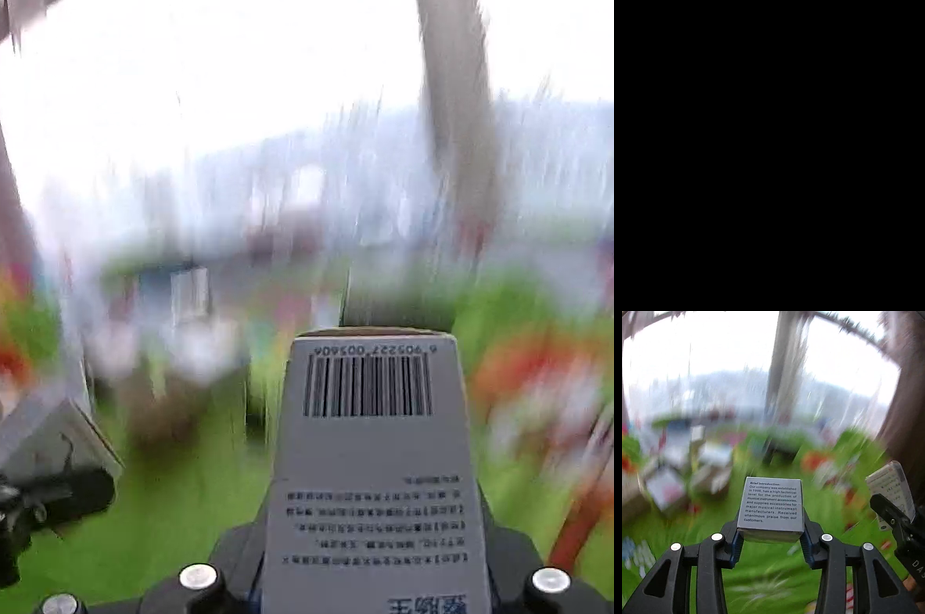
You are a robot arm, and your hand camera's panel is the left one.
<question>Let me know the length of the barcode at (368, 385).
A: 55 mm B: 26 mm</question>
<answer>B</answer>
